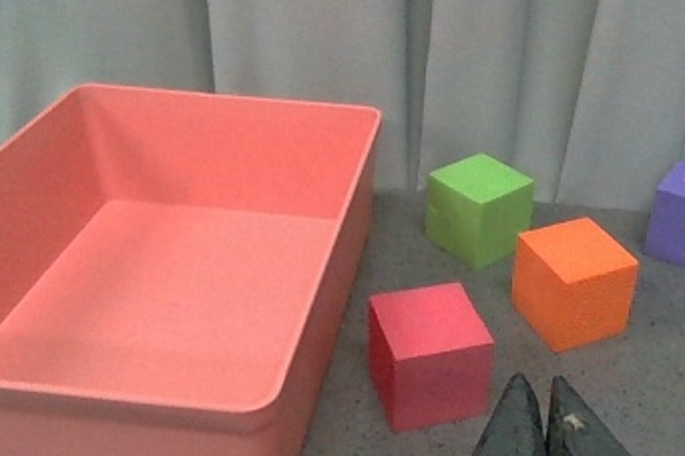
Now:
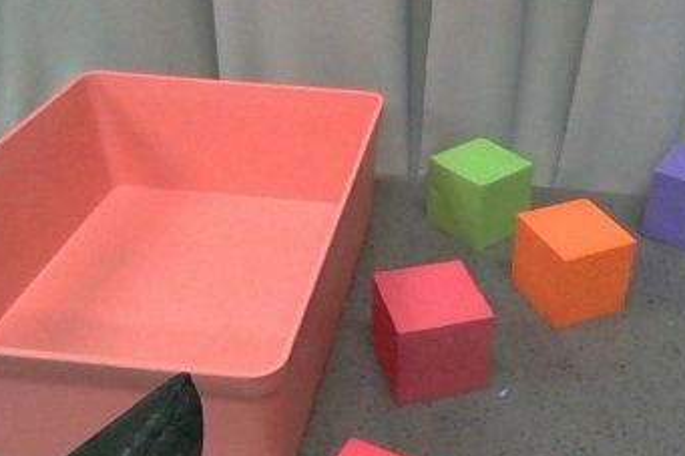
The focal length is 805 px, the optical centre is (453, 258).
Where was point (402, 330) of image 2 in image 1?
[400, 356]
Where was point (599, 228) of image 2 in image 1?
[602, 248]
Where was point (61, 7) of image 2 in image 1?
[54, 16]
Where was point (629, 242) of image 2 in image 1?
[632, 263]
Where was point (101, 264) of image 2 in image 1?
[92, 281]
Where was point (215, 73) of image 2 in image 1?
[211, 85]
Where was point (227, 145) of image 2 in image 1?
[223, 159]
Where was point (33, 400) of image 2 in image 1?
[16, 432]
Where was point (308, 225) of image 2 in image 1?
[304, 242]
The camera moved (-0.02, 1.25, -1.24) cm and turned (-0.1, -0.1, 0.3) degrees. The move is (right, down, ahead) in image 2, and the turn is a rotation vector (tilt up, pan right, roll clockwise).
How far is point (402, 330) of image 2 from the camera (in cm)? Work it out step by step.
Match in image 1: (400, 356)
Lens distortion: small
Without the rotation = (400, 356) rotated by (0.1, 0.1, -0.3) degrees = (402, 355)
Shift in y = 355 - 330 = 25 px
Pixels from centre = 355 - 258 = 97 px
Depth = (focal length · move down - pixels from centre · move ahead) / shift = (805 · 1.25 - 97 · (-1.24)) / 25 = (1006.25 - (-120.28)) / 25 = 1126.53 / 25 = 45.1 cm
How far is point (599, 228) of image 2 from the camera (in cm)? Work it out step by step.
Match in image 1: (602, 248)
Lens distortion: small
Without the rotation = (602, 248) rotated by (0.1, 0.1, -0.3) degrees = (603, 246)
Shift in y = 246 - 228 = 18 px
Pixels from centre = 246 - 258 = -12 px
Depth = (focal length · move down - pixels from centre · move ahead) / shift = (805 · 1.25 - (-12) · (-1.24)) / 18 = (1006.25 - 14.88) / 18 = 991.37 / 18 = 55.1 cm
